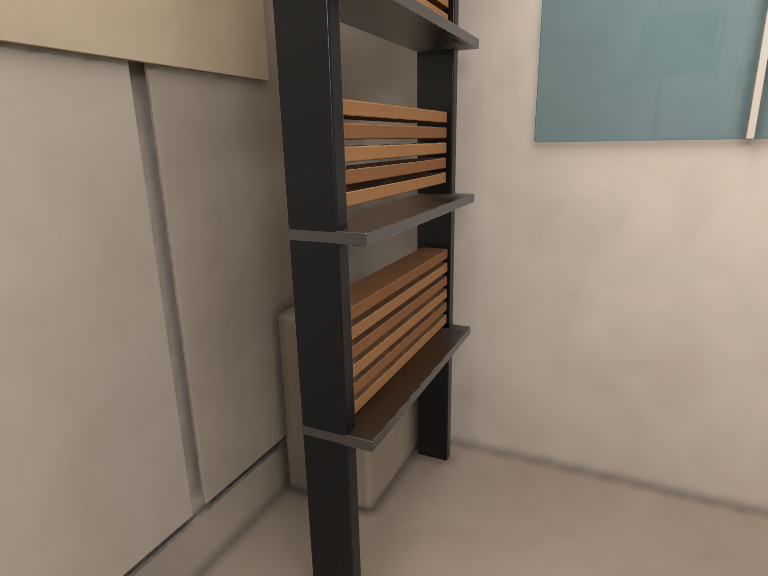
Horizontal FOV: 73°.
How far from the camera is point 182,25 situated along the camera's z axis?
1.278 m

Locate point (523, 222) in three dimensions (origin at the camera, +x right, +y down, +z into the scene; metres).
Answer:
(0.508, -0.239, 1.876)

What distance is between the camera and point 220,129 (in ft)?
4.762

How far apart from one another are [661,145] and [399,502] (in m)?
1.501

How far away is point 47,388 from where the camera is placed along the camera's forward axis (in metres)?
1.076

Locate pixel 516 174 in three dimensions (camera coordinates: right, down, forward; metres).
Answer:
(0.474, -0.406, 1.843)

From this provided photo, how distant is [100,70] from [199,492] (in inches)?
47.45

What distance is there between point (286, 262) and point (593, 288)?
42.94 inches

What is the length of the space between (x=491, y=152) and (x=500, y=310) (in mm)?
597

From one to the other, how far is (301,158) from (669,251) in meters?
1.278

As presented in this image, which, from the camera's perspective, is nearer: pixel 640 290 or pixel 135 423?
pixel 135 423

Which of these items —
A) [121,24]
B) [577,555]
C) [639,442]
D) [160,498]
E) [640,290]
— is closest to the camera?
[121,24]

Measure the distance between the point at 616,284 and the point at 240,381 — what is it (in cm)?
131.4

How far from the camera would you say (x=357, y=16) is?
1.221 metres

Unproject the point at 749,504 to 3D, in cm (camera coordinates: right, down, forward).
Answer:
(127.6, 75.6, 179.8)

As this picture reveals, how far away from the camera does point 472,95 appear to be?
1.837 metres

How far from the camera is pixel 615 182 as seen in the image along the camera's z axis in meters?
1.715

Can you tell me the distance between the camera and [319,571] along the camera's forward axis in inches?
55.76

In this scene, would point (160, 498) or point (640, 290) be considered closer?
point (160, 498)

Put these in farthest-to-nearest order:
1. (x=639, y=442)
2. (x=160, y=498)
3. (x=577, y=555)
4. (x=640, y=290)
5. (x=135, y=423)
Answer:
(x=639, y=442), (x=640, y=290), (x=577, y=555), (x=160, y=498), (x=135, y=423)

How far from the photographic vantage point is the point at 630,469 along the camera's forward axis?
1.944 meters

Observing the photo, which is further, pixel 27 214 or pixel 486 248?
pixel 486 248

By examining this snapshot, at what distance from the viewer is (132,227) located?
1223 mm
